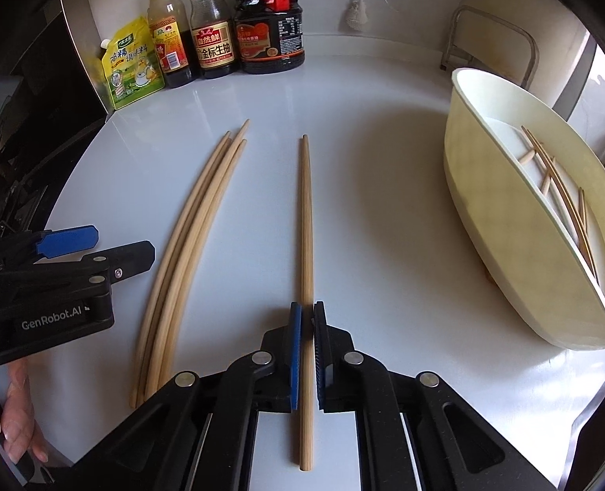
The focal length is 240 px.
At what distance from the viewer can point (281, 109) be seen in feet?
0.753

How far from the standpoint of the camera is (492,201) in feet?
0.321

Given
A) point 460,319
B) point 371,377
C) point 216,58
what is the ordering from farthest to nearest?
point 216,58
point 460,319
point 371,377

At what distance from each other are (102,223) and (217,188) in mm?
127

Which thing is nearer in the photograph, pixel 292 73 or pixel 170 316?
pixel 170 316

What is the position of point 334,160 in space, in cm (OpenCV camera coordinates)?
(2.6, -6.8, 18.4)

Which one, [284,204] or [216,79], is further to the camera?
[216,79]

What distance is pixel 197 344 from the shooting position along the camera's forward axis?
0.120m

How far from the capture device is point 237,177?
18.0 cm

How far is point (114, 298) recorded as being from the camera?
0.442ft

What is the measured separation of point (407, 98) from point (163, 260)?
1.039ft

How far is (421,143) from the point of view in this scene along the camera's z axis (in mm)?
196

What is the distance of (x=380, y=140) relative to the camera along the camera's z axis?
19.7 cm

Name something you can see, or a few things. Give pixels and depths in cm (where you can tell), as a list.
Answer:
- metal rack [493,15]
- single wooden chopstick [306,223]: 15.4 cm
- cream oval tray [480,207]: 11.2 cm

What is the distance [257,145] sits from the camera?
0.199 metres

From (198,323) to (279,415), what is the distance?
69mm

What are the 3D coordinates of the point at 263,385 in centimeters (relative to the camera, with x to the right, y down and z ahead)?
(-1.3, 4.4, 6.7)

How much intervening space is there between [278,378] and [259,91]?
0.307m
